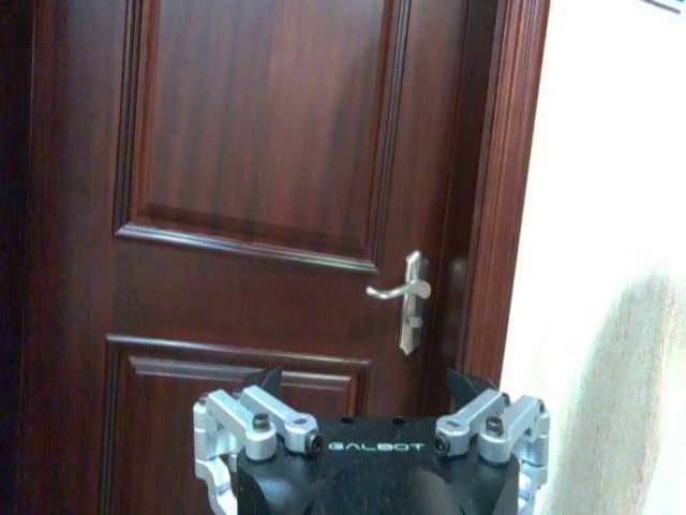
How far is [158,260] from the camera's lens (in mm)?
614

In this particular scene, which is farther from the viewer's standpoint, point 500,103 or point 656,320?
point 656,320

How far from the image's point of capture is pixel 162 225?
0.61 m

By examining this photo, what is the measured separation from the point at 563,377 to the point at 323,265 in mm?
480

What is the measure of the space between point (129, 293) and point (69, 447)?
23.4 centimetres

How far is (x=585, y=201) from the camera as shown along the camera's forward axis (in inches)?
25.38

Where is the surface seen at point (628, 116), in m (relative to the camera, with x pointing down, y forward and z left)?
(-0.196, 0.649, -0.515)

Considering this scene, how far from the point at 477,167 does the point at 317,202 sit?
29.0 cm

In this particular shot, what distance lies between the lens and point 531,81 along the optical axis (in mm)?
586

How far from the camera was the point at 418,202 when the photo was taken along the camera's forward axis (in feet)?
2.27

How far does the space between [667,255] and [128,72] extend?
3.331 feet

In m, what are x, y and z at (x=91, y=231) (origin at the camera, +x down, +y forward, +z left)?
(-0.034, 0.592, 0.437)

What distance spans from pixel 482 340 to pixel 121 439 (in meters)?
0.66

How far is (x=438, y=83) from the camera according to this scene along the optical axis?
2.229 feet

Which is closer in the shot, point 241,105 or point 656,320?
point 241,105

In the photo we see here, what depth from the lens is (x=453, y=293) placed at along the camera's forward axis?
65.5 centimetres

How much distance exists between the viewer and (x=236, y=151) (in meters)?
0.62

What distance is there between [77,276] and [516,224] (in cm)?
74.7

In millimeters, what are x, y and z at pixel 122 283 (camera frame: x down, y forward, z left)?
(33, 607, 394)

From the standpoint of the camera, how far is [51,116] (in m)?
0.56

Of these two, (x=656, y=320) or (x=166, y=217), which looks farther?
(x=656, y=320)
